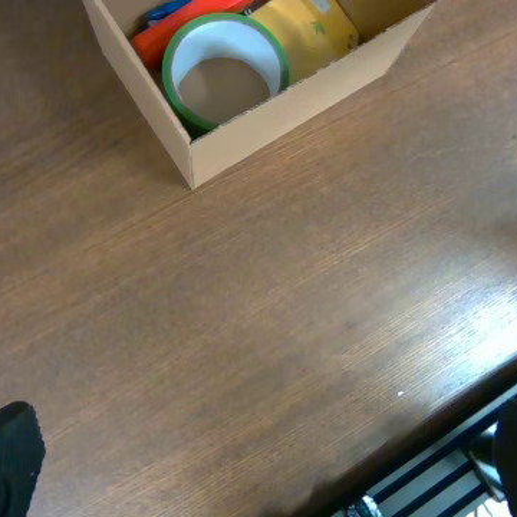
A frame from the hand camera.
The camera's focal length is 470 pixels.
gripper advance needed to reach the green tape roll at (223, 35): 31.1 cm
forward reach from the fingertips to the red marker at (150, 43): 30.5 cm
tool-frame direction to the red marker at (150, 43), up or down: Up
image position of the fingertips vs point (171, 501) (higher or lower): Higher
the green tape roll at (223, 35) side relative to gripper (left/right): Left
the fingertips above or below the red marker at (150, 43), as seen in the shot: Below
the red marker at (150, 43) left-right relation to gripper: Left
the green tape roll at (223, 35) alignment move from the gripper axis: Left by 3.8 cm / up by 7.0 cm
